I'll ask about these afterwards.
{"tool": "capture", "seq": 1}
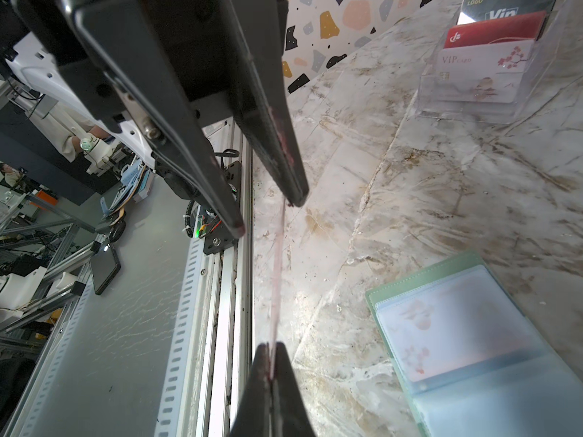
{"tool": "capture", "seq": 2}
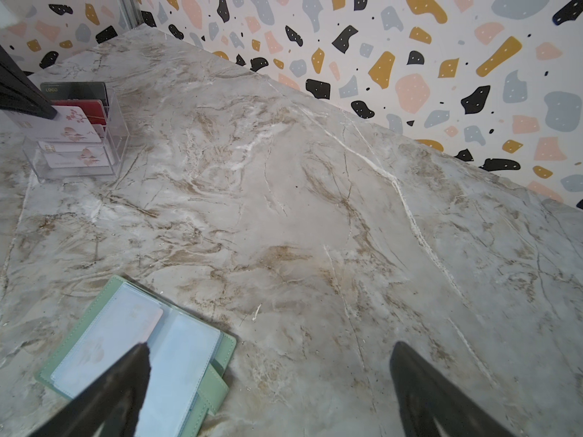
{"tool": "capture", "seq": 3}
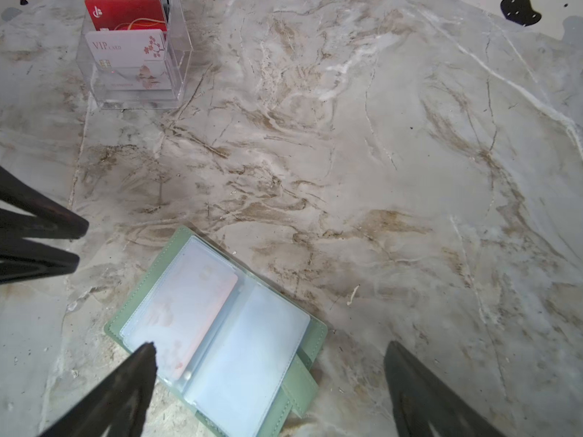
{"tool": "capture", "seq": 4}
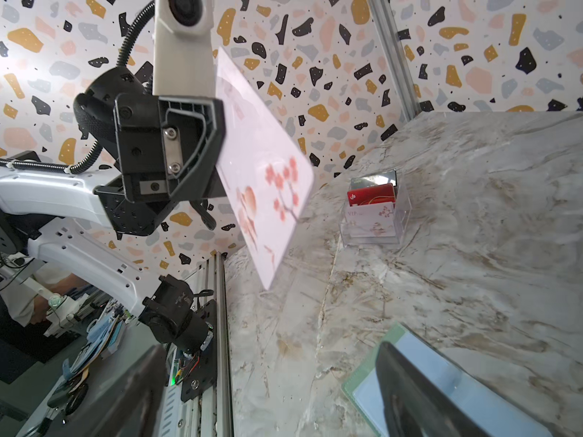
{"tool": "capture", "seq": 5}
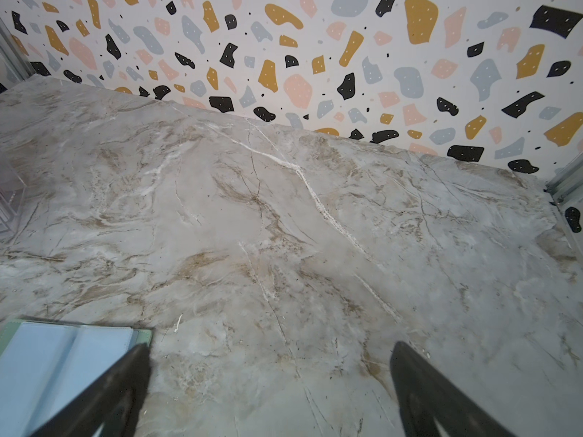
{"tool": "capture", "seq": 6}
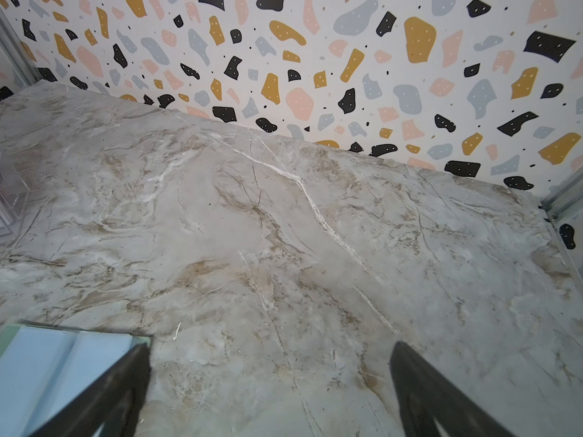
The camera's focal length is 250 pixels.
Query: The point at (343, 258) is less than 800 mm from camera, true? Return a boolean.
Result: True
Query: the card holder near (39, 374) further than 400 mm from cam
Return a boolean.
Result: False
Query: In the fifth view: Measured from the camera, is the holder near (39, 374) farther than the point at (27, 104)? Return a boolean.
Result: False
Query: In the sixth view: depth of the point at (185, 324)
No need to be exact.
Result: The depth is 274 mm.
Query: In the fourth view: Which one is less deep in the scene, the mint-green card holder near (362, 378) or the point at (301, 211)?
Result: Looks like the point at (301, 211).
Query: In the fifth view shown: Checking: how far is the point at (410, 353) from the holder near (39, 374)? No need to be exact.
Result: About 328 mm.
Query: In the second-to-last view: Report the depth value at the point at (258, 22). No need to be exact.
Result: About 409 mm from the camera.
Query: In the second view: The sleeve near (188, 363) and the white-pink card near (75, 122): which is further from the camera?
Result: That's the white-pink card.
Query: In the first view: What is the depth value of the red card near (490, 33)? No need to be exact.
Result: About 292 mm.
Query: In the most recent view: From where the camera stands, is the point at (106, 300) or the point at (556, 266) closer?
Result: It's the point at (106, 300).
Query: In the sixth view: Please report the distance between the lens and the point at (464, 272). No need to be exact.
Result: I'd say 363 mm.
